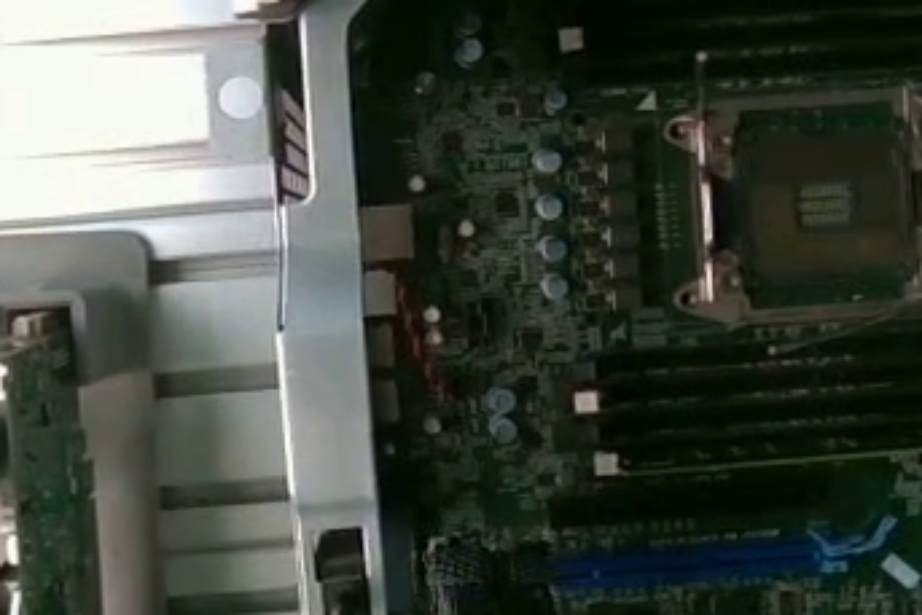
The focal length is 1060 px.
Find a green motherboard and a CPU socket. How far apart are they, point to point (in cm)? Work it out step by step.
Green motherboard: pixel (802, 267), depth: about 35.2 cm
CPU socket: pixel (815, 186), depth: about 35.1 cm
Offset across the image: about 2.7 cm
Depth offset = 35.2 - 35.1 = 0.1 cm
Total distance = sqrt(offset across the image^2 + depth offset^2) = sqrt(2.7^2 + 0.1^2) = 2.7 cm
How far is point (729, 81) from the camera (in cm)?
35.1
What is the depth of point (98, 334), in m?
0.34
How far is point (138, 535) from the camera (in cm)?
36.9
